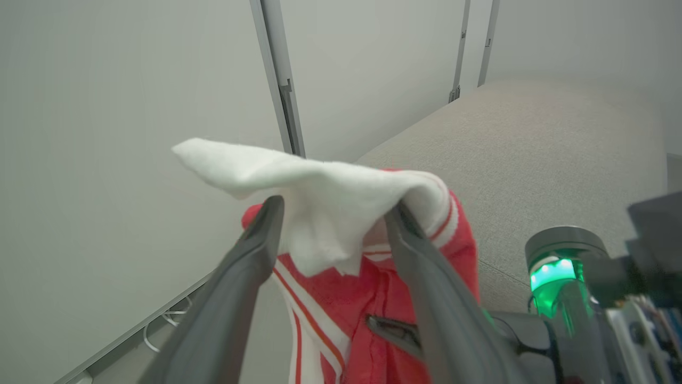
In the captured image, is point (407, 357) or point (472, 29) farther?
point (472, 29)

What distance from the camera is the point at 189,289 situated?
0.684m

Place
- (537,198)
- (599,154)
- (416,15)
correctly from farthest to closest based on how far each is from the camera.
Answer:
(416,15) → (599,154) → (537,198)

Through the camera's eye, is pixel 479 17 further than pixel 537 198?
Yes

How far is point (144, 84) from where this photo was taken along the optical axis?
0.472 meters

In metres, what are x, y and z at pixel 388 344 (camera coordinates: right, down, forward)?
(0.024, 0.083, 0.133)

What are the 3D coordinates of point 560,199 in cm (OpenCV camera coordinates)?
(35.2, 2.4, 41.0)

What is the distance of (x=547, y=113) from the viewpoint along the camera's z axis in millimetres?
656

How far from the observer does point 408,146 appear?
620 mm

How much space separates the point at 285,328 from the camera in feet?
2.129

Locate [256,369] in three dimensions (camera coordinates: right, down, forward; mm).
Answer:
(-192, 420, 576)

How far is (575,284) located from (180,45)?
0.650 m

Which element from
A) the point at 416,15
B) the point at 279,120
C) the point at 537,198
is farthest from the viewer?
the point at 416,15

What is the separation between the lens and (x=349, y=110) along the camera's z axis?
906 mm

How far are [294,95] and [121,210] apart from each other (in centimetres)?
48.6

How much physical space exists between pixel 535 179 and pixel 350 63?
617mm

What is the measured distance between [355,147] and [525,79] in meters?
0.753

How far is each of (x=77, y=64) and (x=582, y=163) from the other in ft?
2.955

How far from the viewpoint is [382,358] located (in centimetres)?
13.3

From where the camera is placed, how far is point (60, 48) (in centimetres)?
37.3

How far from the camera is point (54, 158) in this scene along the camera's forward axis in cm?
41.0

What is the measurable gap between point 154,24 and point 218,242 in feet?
1.679

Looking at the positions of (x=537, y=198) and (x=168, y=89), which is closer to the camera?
(x=537, y=198)
